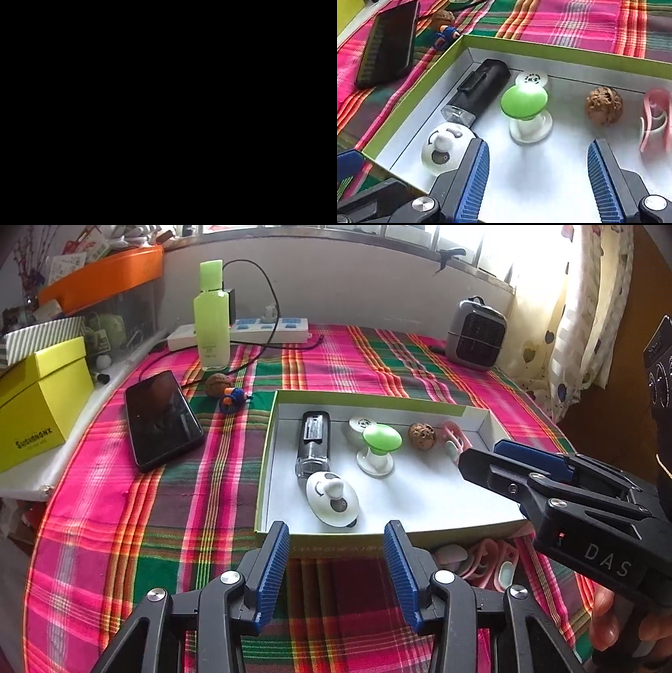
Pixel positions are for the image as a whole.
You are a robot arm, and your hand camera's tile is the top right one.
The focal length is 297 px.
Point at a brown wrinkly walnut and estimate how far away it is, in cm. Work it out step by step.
Pixel: (604, 104)
Endpoints: (590, 92), (617, 119)
Apparent size = sqrt((617 - 590)**2 + (119 - 92)**2) = 38 px
Actual size ~ 2.8 cm
Depth = focal length * actual size / apparent size = 297 * 2.8 / 38 = 21.9 cm
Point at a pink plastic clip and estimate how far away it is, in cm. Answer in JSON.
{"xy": [657, 121], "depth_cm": 19.4}
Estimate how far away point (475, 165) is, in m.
0.101
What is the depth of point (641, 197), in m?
0.082
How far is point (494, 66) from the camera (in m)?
0.253
